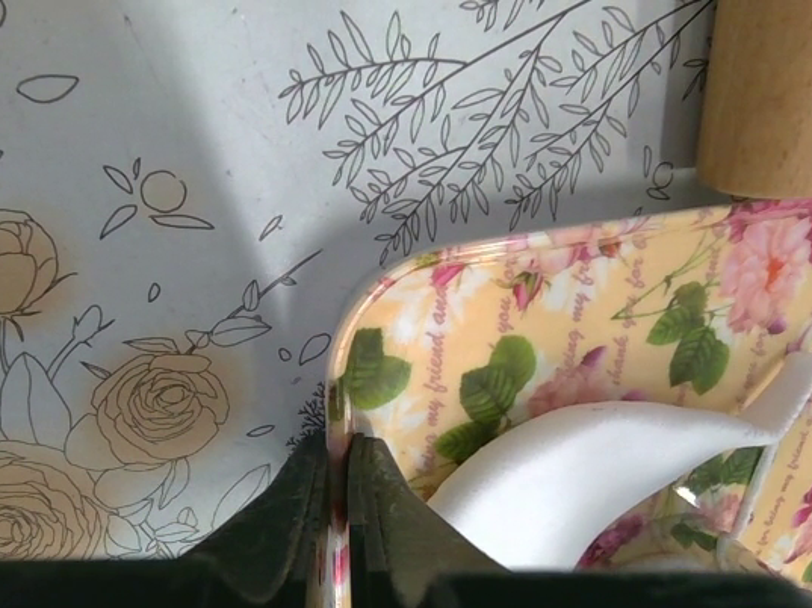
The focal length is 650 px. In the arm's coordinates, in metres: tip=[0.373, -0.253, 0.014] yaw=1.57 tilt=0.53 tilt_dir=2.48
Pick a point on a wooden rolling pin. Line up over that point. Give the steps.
Wooden rolling pin: pixel (806, 53)
Spot straight below the gripper: (341, 446)
Error right in the picture ≈ 0.081 m
Error up in the picture ≈ 0.083 m
Picture right, in the arm's axes = (cos(yaw), sin(yaw)) = (cos(1.57), sin(1.57)) = (0.001, 1.000)
Picture up, in the arm's axes = (-sin(yaw), cos(yaw)) = (-1.000, 0.001)
Move = error right * picture right + error up * picture up = 0.081 * (0.001, 1.000) + 0.083 * (-1.000, 0.001) = (-0.083, 0.081) m
Goal = tip + move = (0.373, -0.253) + (-0.083, 0.081) = (0.290, -0.172) m
Distance to move = sqrt((-0.083)^2 + 0.081^2) = 0.116 m
Lined up already (within 0.02 m)? 0.116 >= 0.02, so no
